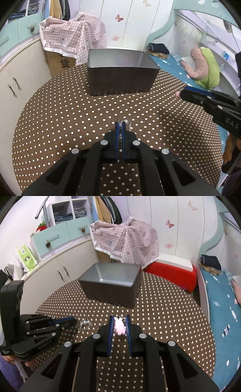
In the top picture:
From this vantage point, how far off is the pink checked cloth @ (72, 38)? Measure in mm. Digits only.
530

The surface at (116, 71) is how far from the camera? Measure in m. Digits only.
0.156

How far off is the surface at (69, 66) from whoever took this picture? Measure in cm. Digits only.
78.3

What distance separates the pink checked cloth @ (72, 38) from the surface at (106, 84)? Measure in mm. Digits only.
678

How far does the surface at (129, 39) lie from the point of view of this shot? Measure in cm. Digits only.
127.2

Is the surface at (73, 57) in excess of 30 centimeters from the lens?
Yes.

